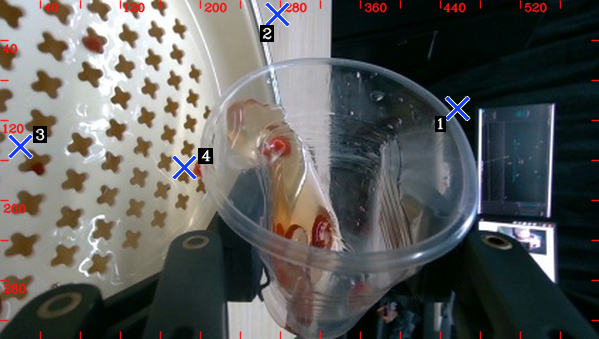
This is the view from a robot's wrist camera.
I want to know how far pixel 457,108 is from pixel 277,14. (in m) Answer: about 1.91 meters
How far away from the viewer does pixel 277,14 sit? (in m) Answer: about 0.38 meters
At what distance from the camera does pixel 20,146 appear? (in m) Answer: about 0.08 meters
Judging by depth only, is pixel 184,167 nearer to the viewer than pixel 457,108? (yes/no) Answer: yes
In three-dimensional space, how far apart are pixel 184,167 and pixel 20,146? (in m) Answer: about 0.06 meters
